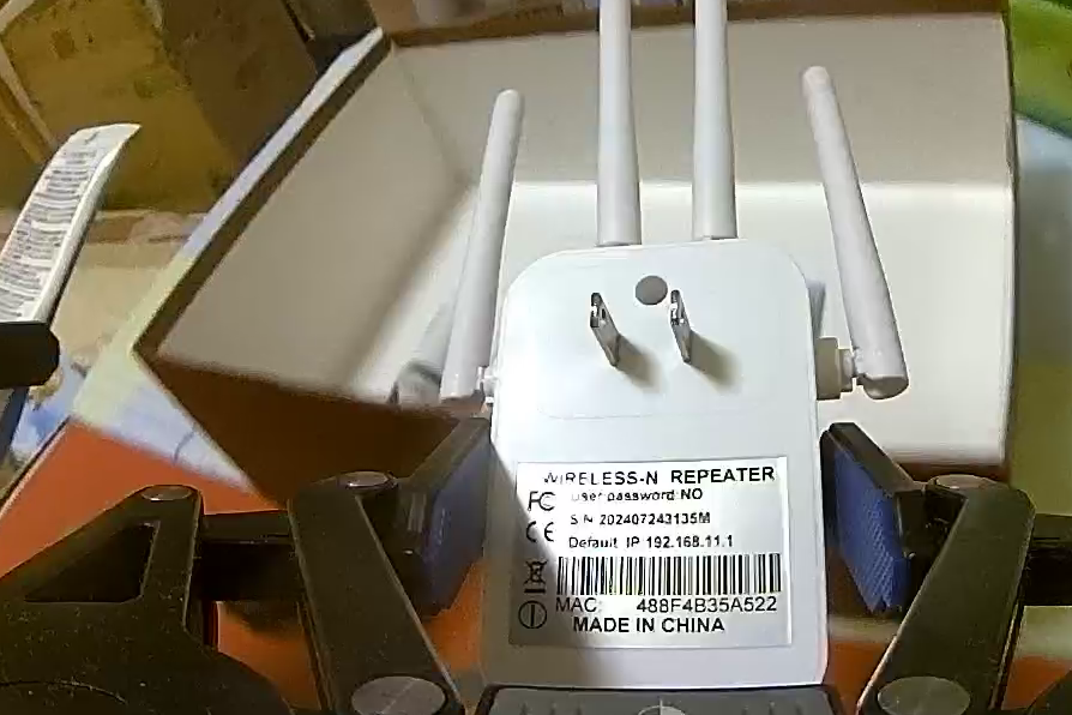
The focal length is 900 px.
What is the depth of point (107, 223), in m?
1.221
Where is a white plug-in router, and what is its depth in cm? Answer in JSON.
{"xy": [651, 389], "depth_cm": 13.5}
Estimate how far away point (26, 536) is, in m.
0.419
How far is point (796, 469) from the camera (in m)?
0.127
